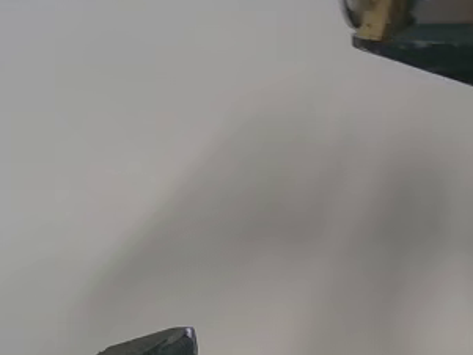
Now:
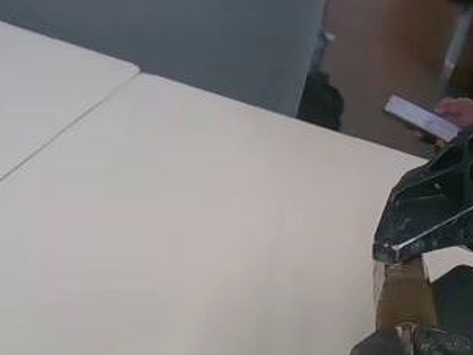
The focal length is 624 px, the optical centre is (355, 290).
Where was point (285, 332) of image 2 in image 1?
[331, 173]
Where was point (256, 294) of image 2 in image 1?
[312, 136]
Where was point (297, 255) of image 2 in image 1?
[358, 119]
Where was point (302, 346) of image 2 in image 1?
[344, 190]
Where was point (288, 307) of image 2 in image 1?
[339, 155]
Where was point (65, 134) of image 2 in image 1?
out of view
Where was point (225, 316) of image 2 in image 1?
[278, 142]
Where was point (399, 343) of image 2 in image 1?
on the gripper
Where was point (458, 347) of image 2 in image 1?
on the gripper
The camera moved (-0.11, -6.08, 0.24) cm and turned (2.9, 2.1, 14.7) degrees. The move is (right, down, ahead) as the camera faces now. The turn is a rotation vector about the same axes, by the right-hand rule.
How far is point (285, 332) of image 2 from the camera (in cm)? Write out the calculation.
In image 1: (331, 173)
Lens distortion: small
Without the rotation = (331, 173) rotated by (-2.9, -2.1, -14.7) degrees = (284, 218)
Shift in y = 218 - 332 = -114 px
Pixels from centre = 218 - 290 = -72 px
Depth = (focal length * move down - pixels from centre * move ahead) / shift = (624 * (-6.08) - (-72) * 0.24) / (-114) = (-3793.92 - (-17.28)) / (-114) = -3776.64 / (-114) = 33.1 cm
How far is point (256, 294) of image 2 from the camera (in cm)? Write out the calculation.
In image 1: (312, 136)
Lens distortion: small
Without the rotation = (312, 136) rotated by (-2.9, -2.1, -14.7) degrees = (256, 187)
Shift in y = 187 - 294 = -107 px
Pixels from centre = 187 - 290 = -103 px
Depth = (focal length * move down - pixels from centre * move ahead) / shift = (624 * (-6.08) - (-103) * 0.24) / (-107) = (-3793.92 - (-24.72)) / (-107) = -3769.2 / (-107) = 35.2 cm
